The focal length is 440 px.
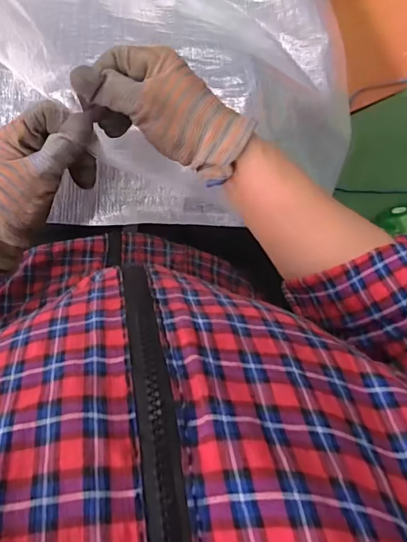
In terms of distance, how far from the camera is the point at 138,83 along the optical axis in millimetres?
274

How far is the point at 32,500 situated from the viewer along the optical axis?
173 millimetres

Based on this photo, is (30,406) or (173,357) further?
(173,357)

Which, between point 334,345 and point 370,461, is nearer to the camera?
point 370,461

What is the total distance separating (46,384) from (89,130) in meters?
0.162

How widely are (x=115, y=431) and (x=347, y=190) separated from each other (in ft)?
2.556

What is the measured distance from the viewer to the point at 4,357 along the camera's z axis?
213 millimetres

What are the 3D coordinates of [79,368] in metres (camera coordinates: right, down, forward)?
(-0.056, 0.039, 0.204)

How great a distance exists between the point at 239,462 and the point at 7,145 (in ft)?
0.729

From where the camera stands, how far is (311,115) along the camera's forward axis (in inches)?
19.29

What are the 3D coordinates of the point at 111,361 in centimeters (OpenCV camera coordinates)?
(-4.4, 3.7, 21.2)

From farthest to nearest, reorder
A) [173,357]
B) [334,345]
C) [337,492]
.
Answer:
[334,345] → [173,357] → [337,492]

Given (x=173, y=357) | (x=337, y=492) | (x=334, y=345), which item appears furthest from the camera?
(x=334, y=345)

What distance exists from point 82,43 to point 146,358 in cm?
33.9

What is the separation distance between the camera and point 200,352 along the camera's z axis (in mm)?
218

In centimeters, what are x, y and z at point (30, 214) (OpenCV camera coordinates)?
(-12.0, -3.9, 28.7)

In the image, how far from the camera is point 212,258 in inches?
17.08

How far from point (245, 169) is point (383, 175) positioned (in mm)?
649

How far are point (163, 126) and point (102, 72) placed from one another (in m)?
0.057

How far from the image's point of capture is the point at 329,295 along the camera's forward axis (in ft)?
1.107

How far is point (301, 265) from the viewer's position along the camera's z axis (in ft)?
1.144

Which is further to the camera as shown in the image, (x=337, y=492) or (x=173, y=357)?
(x=173, y=357)

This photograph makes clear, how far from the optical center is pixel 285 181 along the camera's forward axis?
0.304 m
